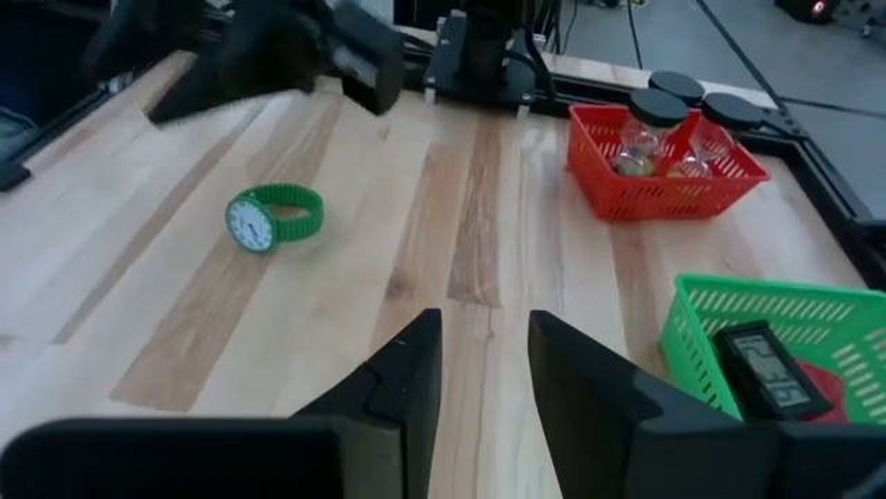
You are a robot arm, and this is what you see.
the green ribbed watch @ 272,219 along-axis distance ahead of gripper:
21 centimetres
the green ribbed watch @ 272,219 lateral offset from jaws:
13 centimetres left
